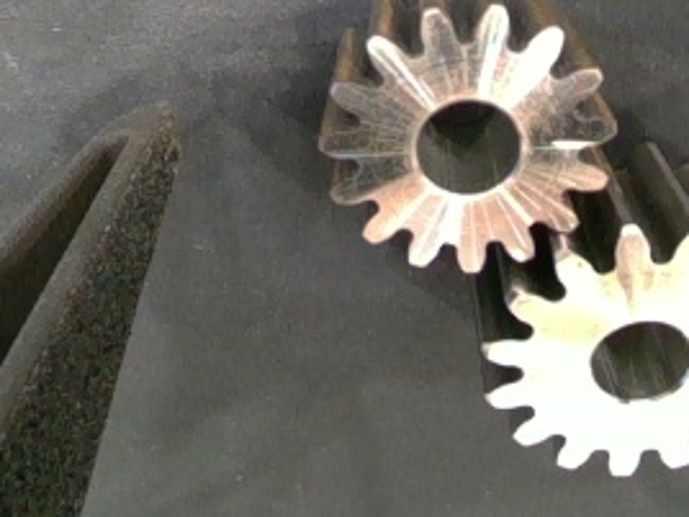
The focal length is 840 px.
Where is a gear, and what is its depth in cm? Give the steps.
Location: (458, 137)
Edge pixels: (349, 205), (569, 40)
Size in the image = √((569 - 349)² + (205 - 40)²) = 275 px
Physical size ≈ 3.9 cm
Depth = focal length × physical size / size in the image = 840 × 3.9 / 275 = 11.9 cm
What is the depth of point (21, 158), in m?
0.15
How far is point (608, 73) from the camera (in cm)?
14.1
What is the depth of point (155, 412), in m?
0.17
